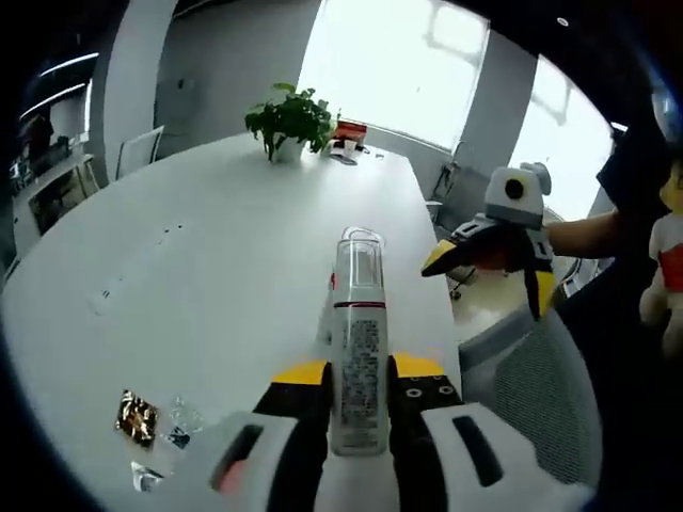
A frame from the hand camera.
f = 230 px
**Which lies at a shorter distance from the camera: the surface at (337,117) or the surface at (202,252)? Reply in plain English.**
Of the surface at (337,117) and the surface at (202,252), the lower depth value goes to the surface at (202,252).

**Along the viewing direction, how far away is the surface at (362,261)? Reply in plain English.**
In this image, the depth of the surface at (362,261) is roughly 4.6 inches.

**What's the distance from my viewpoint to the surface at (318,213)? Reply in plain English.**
The distance between the lens and the surface at (318,213) is 22.4 inches.

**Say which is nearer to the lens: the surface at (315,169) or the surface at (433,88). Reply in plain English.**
Of the surface at (315,169) and the surface at (433,88), nearest the camera position is the surface at (315,169).

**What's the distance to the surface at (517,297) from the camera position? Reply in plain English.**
The surface at (517,297) appears at a camera distance of 73.8 inches.

